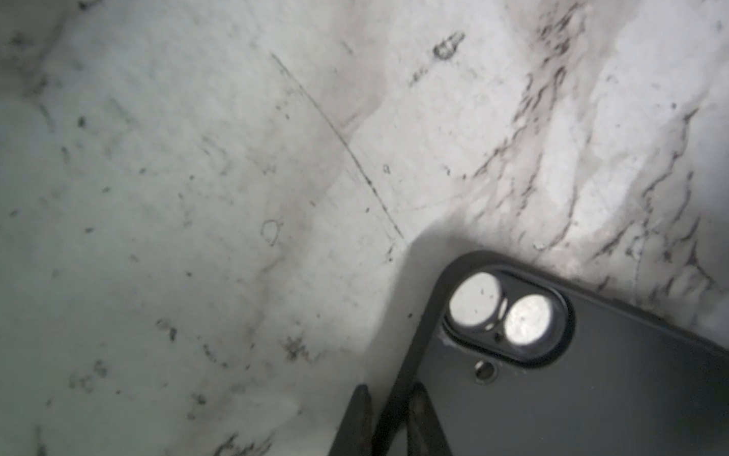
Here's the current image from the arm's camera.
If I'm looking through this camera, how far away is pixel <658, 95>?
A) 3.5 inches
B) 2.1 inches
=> A
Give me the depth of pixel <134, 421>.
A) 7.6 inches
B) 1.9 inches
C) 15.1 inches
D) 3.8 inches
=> D
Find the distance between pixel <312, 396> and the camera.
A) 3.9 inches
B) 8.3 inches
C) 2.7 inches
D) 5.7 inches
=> A
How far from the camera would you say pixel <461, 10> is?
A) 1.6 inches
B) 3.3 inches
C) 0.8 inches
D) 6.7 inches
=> B
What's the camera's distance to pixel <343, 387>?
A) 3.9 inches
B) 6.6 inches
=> A
